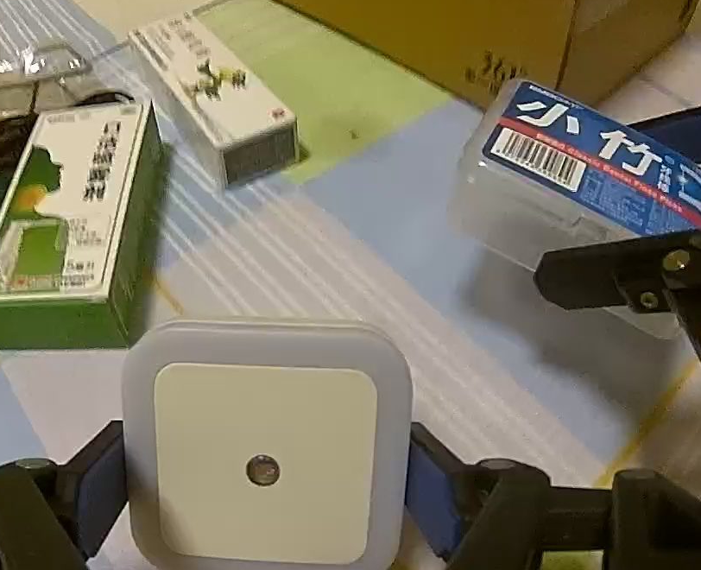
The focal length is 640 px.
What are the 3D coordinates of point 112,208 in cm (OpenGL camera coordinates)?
(-8.8, 2.9, -22.7)

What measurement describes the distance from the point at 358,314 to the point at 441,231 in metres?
0.054

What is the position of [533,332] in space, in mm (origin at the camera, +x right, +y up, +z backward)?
(69, -18, -236)

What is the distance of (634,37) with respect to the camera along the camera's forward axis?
1.007 ft

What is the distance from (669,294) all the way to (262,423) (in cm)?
9.6

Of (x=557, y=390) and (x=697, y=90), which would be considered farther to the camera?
(x=697, y=90)

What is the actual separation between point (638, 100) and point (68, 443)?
0.330 meters

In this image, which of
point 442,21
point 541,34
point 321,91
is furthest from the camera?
point 321,91

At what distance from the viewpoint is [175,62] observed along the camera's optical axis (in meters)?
0.296

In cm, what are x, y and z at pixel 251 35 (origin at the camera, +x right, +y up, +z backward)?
(-5.6, 14.7, -35.7)

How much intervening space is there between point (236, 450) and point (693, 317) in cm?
10.2

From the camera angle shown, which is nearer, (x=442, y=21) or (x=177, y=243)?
(x=177, y=243)

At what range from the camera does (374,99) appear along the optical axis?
319mm

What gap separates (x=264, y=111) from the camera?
27.1 cm

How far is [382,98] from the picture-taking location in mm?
321

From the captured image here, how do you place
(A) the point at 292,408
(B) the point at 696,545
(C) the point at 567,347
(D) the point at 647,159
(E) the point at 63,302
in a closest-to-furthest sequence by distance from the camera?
(B) the point at 696,545, (A) the point at 292,408, (D) the point at 647,159, (E) the point at 63,302, (C) the point at 567,347

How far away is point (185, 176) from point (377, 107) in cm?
10.3

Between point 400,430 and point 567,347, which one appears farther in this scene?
point 567,347

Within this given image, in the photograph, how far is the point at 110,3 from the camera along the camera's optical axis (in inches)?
15.09

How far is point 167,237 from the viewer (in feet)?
0.850

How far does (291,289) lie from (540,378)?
0.324 ft

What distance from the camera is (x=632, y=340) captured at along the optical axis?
23.4 cm

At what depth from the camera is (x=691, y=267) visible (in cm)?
13.2
